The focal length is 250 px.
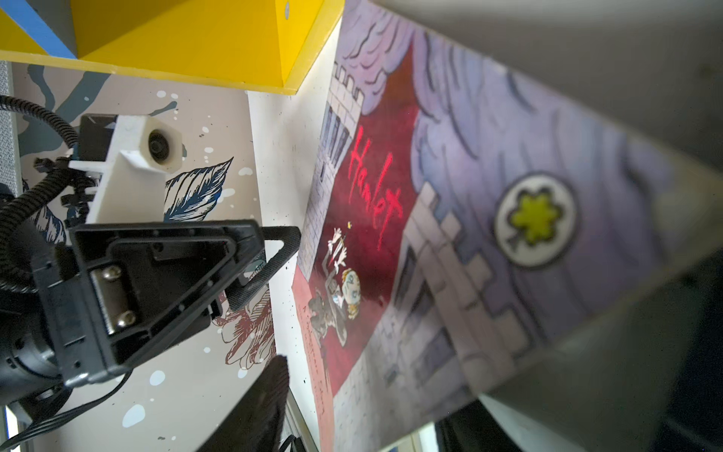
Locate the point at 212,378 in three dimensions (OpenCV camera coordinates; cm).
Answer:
(-28.7, 28.5, 49.6)

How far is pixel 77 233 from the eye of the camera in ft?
0.372

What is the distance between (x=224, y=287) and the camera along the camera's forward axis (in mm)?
127

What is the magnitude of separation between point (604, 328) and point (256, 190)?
0.575 m

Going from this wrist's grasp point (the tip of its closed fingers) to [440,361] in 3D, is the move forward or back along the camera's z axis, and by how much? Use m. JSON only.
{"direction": "back", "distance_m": 0.021}

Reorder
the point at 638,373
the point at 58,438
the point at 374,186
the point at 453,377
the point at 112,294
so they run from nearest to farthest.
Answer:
1. the point at 638,373
2. the point at 453,377
3. the point at 374,186
4. the point at 112,294
5. the point at 58,438

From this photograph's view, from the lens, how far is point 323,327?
0.510 feet

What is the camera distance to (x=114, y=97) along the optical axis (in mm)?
450

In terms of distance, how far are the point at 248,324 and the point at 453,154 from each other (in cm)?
57.3

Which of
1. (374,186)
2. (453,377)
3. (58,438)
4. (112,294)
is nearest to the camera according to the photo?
(453,377)

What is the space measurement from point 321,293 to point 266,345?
47.4cm

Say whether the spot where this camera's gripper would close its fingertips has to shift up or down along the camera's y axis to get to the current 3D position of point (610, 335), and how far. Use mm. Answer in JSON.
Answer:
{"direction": "up", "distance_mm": 29}

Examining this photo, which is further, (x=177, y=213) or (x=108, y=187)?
(x=177, y=213)

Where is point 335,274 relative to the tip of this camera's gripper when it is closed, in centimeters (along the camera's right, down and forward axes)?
(-1.2, -2.5, 4.0)

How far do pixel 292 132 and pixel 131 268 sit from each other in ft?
0.536

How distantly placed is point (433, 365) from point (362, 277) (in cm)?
4.3

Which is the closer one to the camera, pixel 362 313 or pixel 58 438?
pixel 362 313

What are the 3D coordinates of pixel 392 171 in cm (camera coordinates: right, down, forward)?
(1.1, -1.5, 8.3)

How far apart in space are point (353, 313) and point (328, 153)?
0.248 feet

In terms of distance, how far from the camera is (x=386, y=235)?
9.0 cm

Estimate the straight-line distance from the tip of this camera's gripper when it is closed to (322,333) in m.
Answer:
0.069

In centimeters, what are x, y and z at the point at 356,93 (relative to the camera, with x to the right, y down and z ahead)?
(-0.2, -4.8, 10.1)

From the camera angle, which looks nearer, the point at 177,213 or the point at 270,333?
the point at 177,213

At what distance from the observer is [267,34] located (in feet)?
0.660

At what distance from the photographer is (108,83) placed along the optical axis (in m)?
0.448

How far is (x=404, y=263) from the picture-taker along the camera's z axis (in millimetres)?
84

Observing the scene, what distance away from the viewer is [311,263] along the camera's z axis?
169mm
